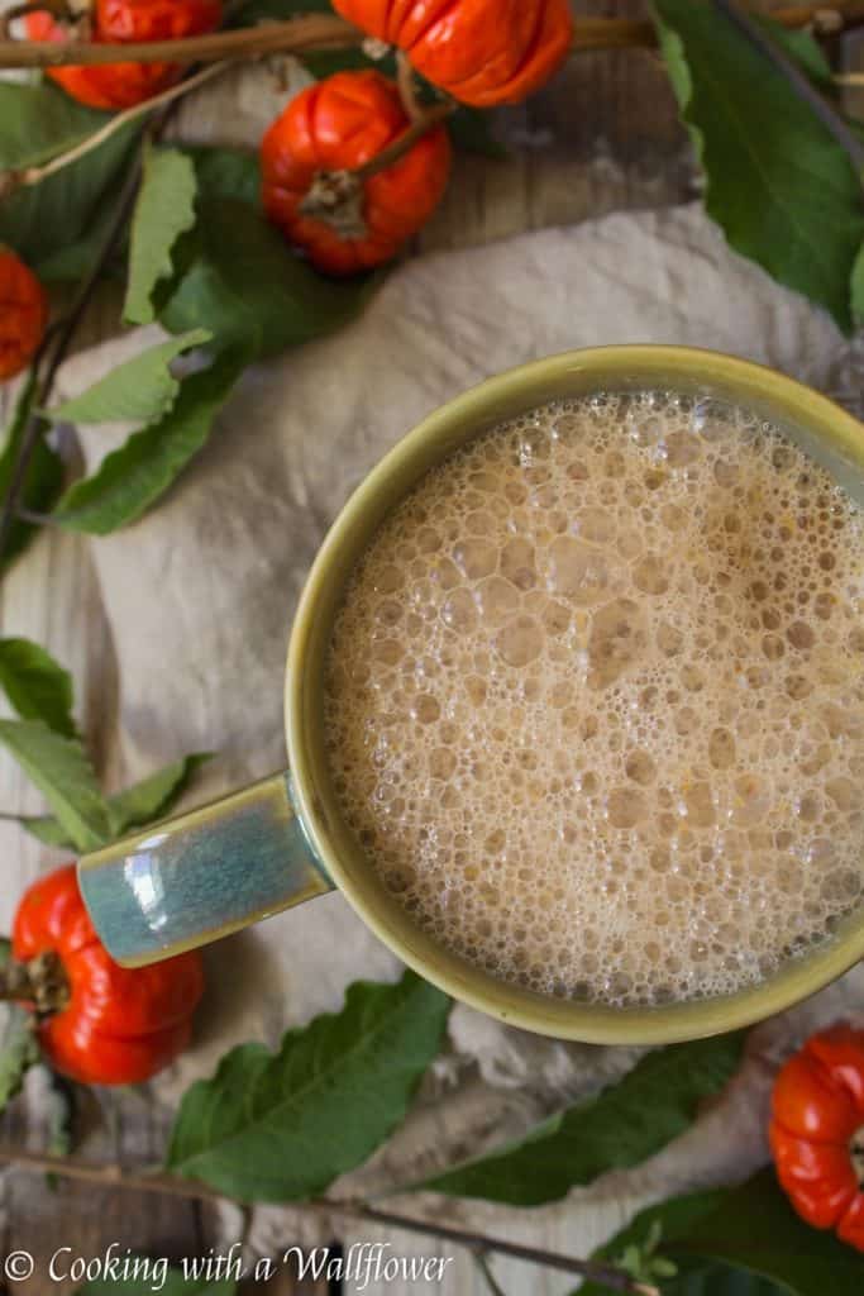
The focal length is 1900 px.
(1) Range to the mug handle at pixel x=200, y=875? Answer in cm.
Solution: approximately 26.9 centimeters
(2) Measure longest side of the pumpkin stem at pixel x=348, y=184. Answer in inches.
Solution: approximately 1.2 inches
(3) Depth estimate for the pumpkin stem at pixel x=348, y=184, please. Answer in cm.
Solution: approximately 32.1 centimeters
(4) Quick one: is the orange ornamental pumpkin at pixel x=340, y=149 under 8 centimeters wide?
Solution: yes
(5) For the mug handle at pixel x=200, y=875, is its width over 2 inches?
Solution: no
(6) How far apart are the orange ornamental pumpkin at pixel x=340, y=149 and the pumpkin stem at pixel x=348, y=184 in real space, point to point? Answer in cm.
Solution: approximately 0.9 centimeters
